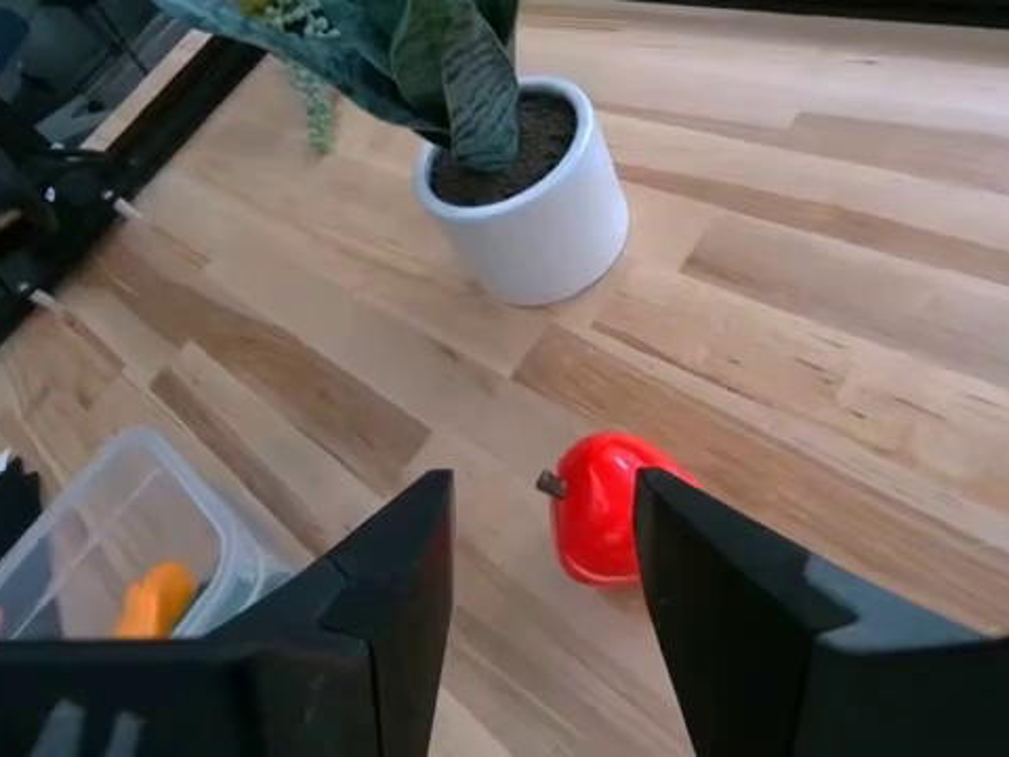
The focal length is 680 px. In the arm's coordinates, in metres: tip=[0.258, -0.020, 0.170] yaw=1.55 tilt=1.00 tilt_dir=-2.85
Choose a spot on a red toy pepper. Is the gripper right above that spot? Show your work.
Red toy pepper: pixel (589, 490)
Where the gripper would land: (736, 675)
Gap right in the image ≈ -0.033 m
Gap up in the image ≈ 0.058 m
Image right, in the arm's axes = (cos(yaw), sin(yaw)) = (cos(1.55), sin(1.55)) = (0.021, 1.000)
Image up, in the arm's axes = (-sin(yaw), cos(yaw)) = (-1.000, 0.021)
Move = gap right × image right + gap up × image up = -0.033 × (0.021, 1.000) + 0.058 × (-1.000, 0.021) = (-0.059, -0.032) m
Goal = tip + move = (0.258, -0.020) + (-0.059, -0.032) = (0.199, -0.052) m
Distance to move = √((-0.059)² + (-0.032)²) = 0.067 m
Lined up (within 0.02 m)? 0.067 ≥ 0.02, so no
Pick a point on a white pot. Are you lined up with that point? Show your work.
White pot: pixel (539, 242)
Where the gripper would land: (736, 675)
Gap right in the image ≈ -0.048 m
Gap up in the image ≈ 0.189 m
Image right, in the arm's axes = (cos(yaw), sin(yaw)) = (cos(1.55), sin(1.55)) = (0.021, 1.000)
Image up, in the arm's axes = (-sin(yaw), cos(yaw)) = (-1.000, 0.021)
Move = gap right × image right + gap up × image up = -0.048 × (0.021, 1.000) + 0.189 × (-1.000, 0.021) = (-0.190, -0.044) m
Goal = tip + move = (0.258, -0.020) + (-0.190, -0.044) = (0.068, -0.064) m
Distance to move = √((-0.190)² + (-0.044)²) = 0.195 m
Lined up (within 0.02 m)? 0.195 ≥ 0.02, so no
